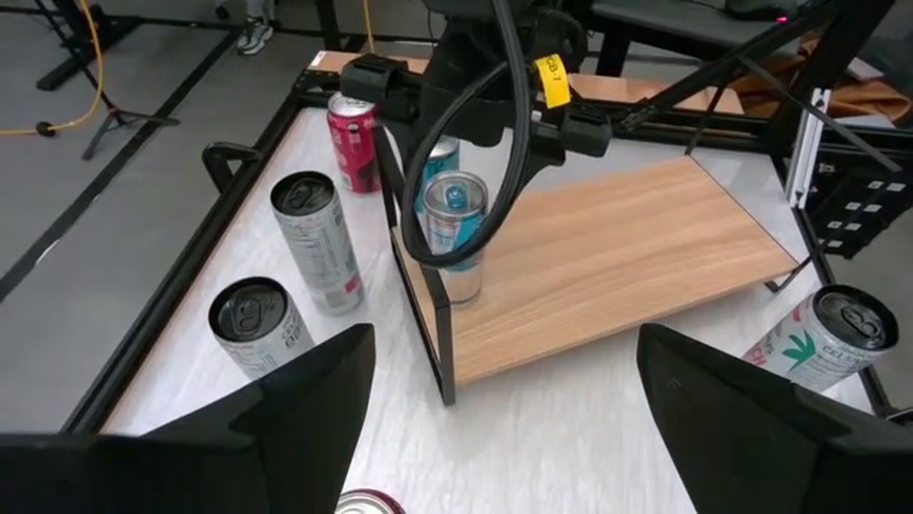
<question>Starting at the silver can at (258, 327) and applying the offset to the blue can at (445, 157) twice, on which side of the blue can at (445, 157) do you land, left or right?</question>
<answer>right</answer>
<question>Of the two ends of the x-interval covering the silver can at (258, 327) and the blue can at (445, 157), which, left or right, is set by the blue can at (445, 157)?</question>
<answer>right</answer>
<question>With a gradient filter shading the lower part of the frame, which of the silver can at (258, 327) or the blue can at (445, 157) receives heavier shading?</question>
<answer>the silver can</answer>
